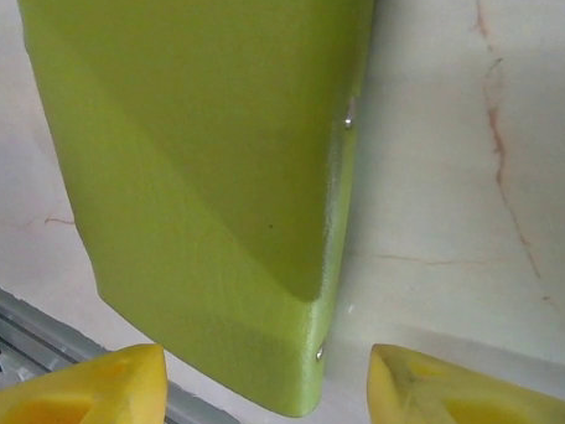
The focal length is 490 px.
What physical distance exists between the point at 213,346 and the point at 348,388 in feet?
0.126

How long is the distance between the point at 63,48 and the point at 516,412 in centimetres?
10.6

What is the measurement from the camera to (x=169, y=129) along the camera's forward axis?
0.094 metres

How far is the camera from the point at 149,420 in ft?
0.277

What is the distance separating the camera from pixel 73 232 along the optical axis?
0.598 feet

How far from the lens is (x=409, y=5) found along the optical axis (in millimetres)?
75

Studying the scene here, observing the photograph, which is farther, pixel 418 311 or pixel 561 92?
pixel 418 311

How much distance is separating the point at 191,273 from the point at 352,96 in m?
0.061

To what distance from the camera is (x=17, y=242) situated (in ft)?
0.726

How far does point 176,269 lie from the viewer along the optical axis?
0.389ft

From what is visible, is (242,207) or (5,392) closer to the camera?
(5,392)

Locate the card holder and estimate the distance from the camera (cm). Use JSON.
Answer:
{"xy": [202, 169], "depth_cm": 9.4}

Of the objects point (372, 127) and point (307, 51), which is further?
point (372, 127)

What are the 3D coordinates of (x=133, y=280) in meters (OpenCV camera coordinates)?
(-0.042, 0.019, 0.135)

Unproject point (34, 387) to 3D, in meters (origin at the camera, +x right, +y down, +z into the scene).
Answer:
(-0.038, 0.027, 0.073)

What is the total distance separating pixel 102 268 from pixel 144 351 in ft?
0.215

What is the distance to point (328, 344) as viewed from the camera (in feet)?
0.419

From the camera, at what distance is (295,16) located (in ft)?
0.222
